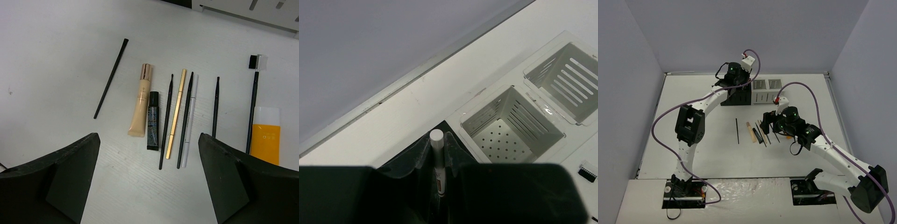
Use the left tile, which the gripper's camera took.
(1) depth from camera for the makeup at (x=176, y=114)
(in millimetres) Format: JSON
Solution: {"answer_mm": 302}
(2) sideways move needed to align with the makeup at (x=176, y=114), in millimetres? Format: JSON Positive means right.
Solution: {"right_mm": 46}
